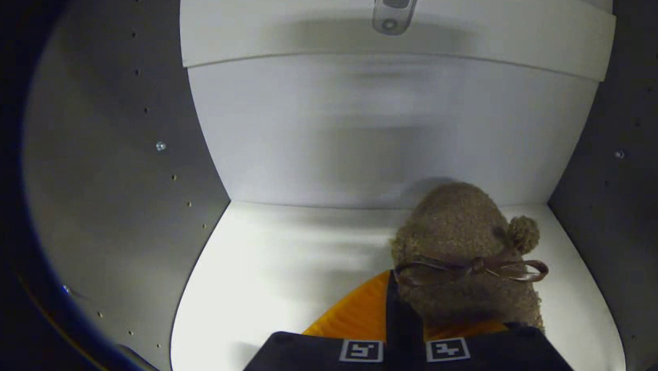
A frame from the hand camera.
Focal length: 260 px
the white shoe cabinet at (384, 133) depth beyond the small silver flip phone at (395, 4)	0.068 meters
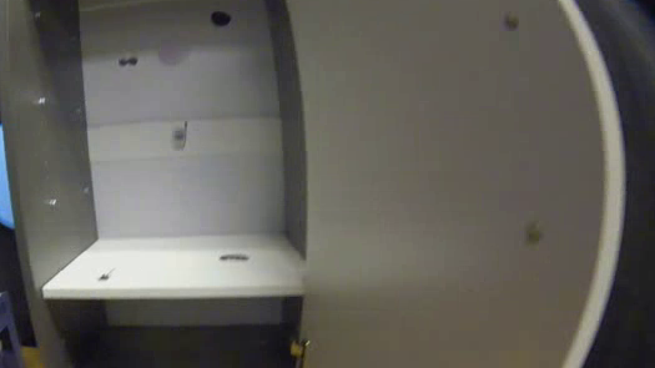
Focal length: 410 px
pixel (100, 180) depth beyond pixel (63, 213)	0.169 meters
